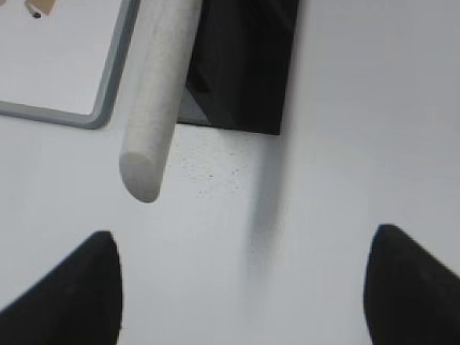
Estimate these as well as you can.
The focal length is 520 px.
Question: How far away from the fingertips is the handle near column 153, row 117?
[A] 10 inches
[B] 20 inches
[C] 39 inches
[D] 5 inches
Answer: [D]

